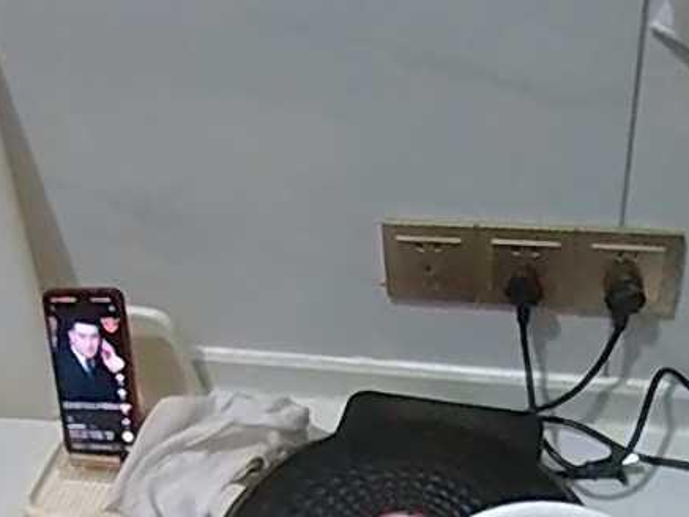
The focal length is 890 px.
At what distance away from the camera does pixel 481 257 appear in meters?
0.80

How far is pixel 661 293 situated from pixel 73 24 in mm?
598

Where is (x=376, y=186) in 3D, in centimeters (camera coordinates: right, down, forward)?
(3.6, -8.2, 102.0)

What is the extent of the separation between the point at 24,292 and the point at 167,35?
0.32 m

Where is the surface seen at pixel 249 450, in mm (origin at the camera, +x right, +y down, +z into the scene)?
(-85, 172, 801)

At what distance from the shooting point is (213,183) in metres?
0.98

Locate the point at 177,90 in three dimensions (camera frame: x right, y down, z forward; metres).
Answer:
(-0.172, -0.173, 0.922)

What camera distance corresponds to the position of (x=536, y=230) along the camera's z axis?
785 mm

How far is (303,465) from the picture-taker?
0.74 meters

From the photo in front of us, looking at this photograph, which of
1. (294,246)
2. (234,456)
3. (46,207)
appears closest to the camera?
(234,456)

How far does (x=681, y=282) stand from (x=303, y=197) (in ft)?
1.39

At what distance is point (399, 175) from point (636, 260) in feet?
1.07

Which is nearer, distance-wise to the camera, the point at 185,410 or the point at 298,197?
the point at 185,410

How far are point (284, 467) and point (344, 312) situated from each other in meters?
0.33

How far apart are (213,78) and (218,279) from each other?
9.09 inches

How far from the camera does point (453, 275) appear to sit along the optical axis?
82.0 cm

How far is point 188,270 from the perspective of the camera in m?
1.01

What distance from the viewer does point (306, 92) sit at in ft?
3.17

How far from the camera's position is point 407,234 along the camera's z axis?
2.639ft

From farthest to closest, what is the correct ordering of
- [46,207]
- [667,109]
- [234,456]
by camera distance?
[46,207]
[234,456]
[667,109]

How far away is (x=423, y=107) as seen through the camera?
3.260 ft

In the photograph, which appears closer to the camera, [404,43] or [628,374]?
[628,374]

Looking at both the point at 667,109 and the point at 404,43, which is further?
the point at 404,43
